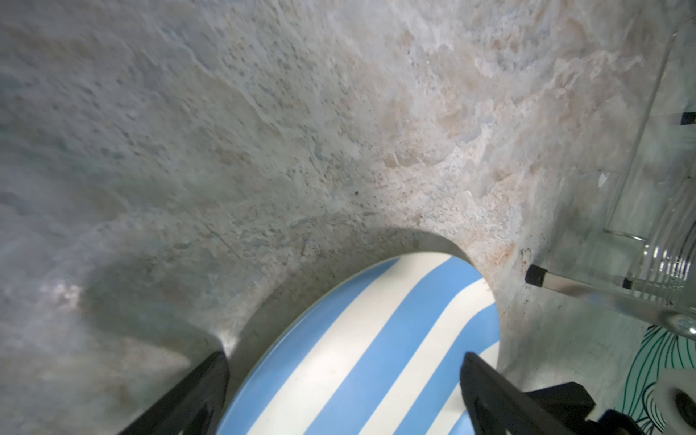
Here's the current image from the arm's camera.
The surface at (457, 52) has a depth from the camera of 0.122 meters.
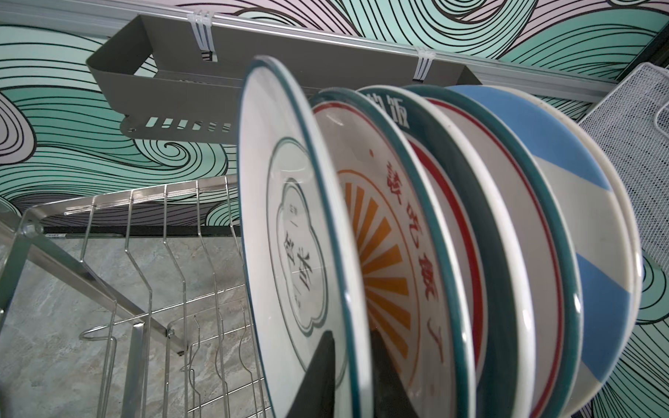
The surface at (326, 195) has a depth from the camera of 0.068 meters.
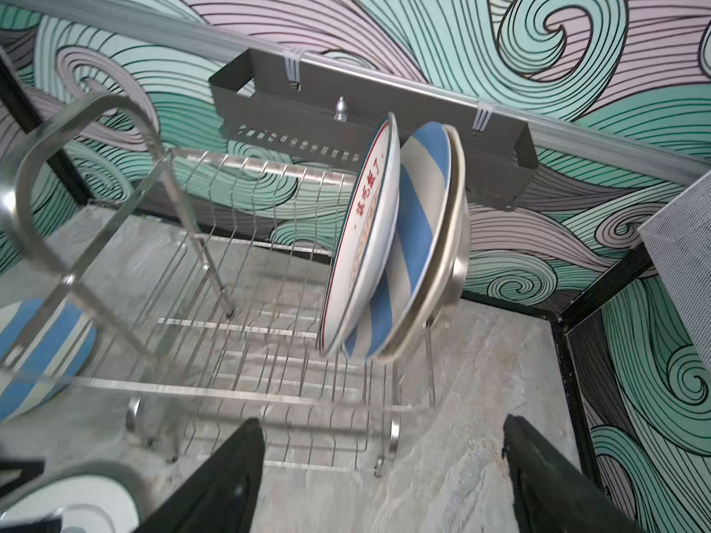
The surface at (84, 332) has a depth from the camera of 0.563 meters.
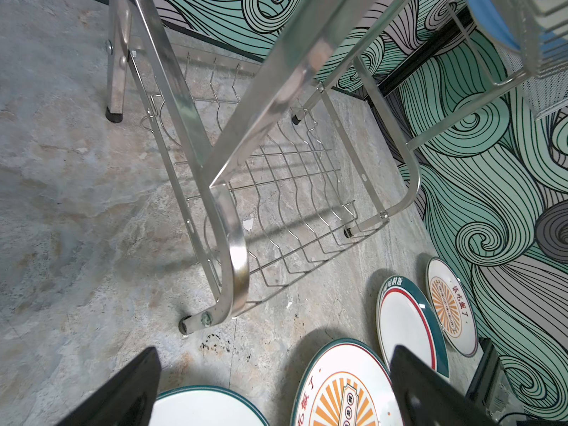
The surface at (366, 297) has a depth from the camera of 0.409 meters.
